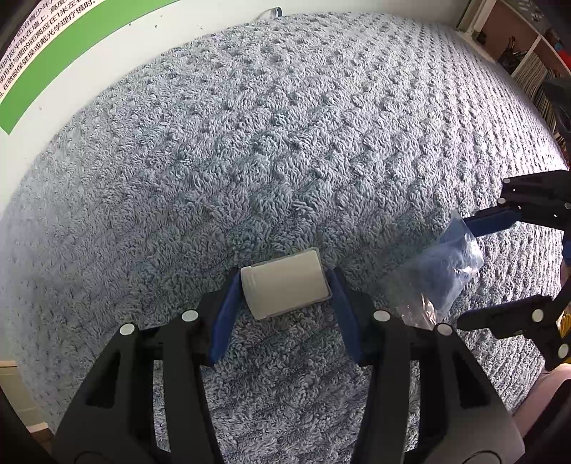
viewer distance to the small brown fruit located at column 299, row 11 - can't see any small brown fruit
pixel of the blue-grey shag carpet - column 285, row 143
